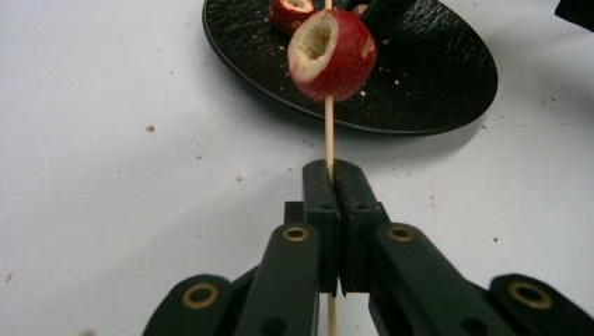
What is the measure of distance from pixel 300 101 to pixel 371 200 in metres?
0.095

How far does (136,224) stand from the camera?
0.130 meters

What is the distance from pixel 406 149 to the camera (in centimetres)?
18.4

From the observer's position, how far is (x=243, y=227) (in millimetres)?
138

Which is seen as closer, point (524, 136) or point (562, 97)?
point (524, 136)

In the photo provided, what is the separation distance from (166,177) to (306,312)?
0.387 ft

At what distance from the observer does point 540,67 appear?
10.73 inches

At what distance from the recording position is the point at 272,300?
0.170ft

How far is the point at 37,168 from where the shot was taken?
138 mm

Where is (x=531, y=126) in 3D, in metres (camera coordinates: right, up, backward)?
(0.170, 0.030, -0.218)

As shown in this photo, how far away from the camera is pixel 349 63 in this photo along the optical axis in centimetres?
8.5

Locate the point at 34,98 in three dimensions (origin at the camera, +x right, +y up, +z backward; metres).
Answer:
(-0.140, 0.037, -0.160)

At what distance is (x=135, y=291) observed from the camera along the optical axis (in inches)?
4.55

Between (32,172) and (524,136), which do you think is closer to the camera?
(32,172)

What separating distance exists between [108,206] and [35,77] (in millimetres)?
99

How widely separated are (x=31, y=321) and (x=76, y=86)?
0.403 feet

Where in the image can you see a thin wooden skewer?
[329,132]

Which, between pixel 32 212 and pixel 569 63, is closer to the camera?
pixel 32 212
